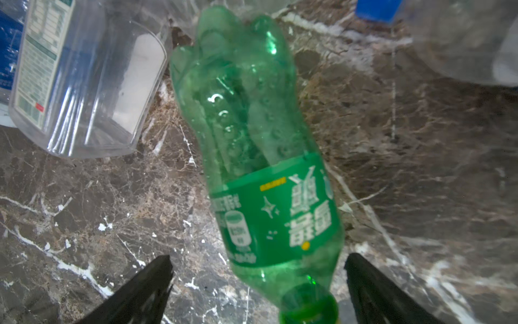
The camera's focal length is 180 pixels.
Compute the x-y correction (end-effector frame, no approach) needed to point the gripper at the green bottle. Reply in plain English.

The end effector points straight at the green bottle after shifting 0.9 cm right and 2.5 cm up.

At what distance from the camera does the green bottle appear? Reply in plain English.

The photo places the green bottle at a depth of 6.9 cm.

